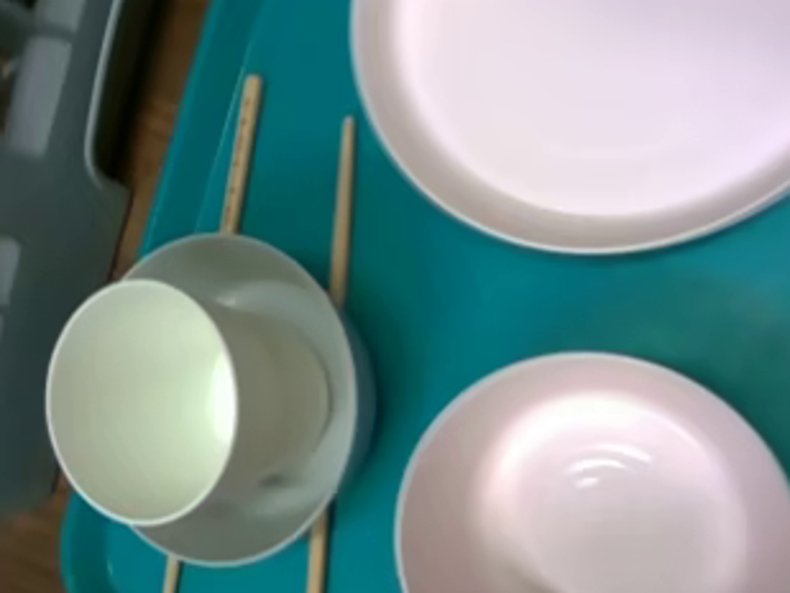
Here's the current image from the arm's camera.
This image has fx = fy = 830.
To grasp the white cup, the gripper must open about 3.5 in.
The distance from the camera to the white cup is 10.0 in.
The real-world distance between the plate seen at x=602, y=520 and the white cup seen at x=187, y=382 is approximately 5.7 in.
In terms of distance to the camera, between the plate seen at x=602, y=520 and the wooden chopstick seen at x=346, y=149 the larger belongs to the wooden chopstick.
